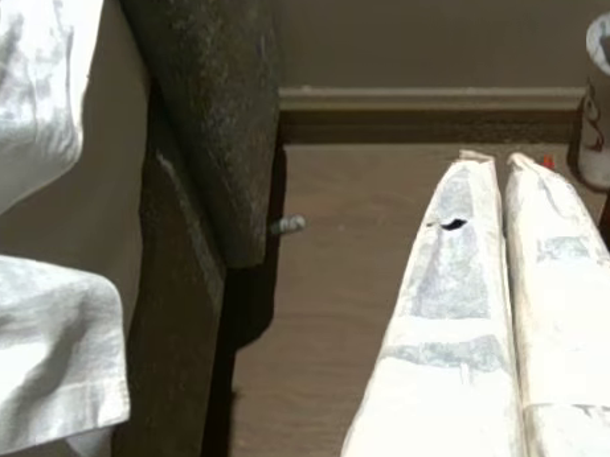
The distance between the lens and point column 62, row 242 is 41.0 centimetres.
The distance between the lens and point column 74, row 101 is 33.8 centimetres.
Checking point column 228, row 418 against point column 61, row 0, the one with less depth is point column 61, row 0.
The Euclidean distance from point column 311, row 361 to point column 148, row 231 measures 35.4 centimetres.
As far as I can tell, point column 148, row 231 is 55.4 centimetres from the camera.
From the lens, point column 33, row 188 is about 31.8 centimetres away.
